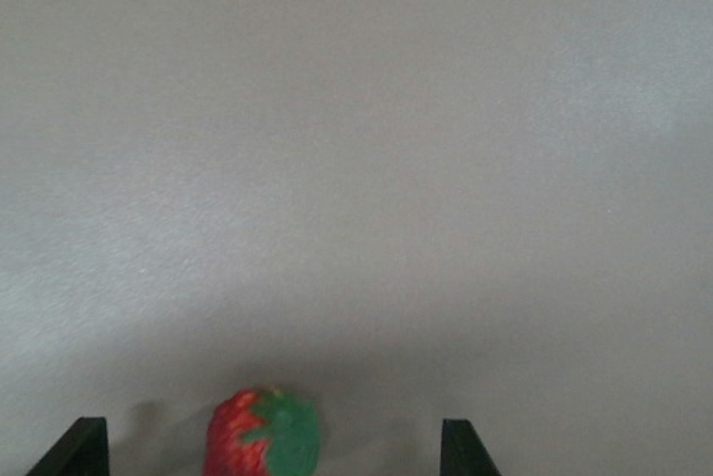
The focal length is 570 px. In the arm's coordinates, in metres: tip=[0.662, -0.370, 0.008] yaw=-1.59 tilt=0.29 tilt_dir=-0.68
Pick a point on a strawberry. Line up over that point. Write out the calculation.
Strawberry: at (262, 444)
Spot straight below the gripper: (276, 432)
Error right in the picture ≈ -0.005 m
Error up in the picture ≈ -0.002 m
Picture right, in the arm's axes = (cos(yaw), sin(yaw)) = (cos(-1.59), sin(-1.59)) = (-0.019, -1.000)
Picture up, in the arm's axes = (-sin(yaw), cos(yaw)) = (1.000, -0.019)
Move = error right × picture right + error up × picture up = -0.005 × (-0.019, -1.000) + (-0.002) × (1.000, -0.019) = (-0.002, 0.005) m
Target = tip + move = (0.662, -0.370) + (-0.002, 0.005) = (0.660, -0.365) m
Length of the move = √((-0.002)² + 0.005²) = 0.005 m
Lined up before the move (within 0.02 m)? 0.005 < 0.02, so yes
